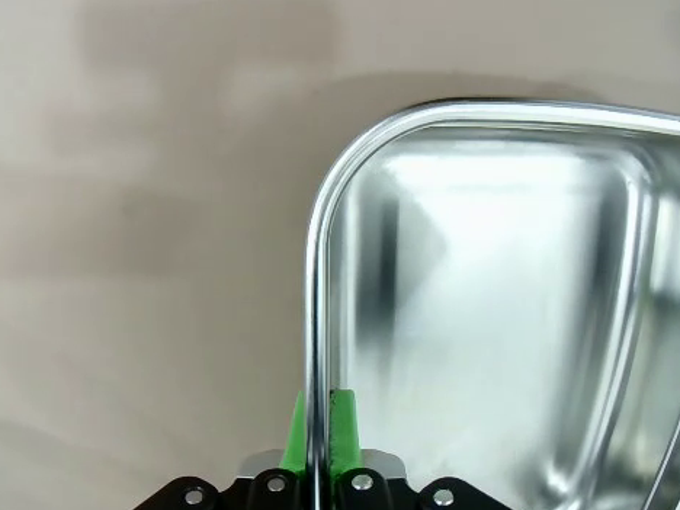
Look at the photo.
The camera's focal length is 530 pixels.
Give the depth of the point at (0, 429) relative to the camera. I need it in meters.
0.183 meters from the camera.
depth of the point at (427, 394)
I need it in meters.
Estimated at 0.185 meters.
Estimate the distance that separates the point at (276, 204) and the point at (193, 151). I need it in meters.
Roughly 0.030 meters.
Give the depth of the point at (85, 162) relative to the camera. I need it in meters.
It's about 0.152 meters away.
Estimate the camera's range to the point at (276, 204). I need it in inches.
It's roughly 6.4 inches from the lens.
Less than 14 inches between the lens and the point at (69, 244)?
yep
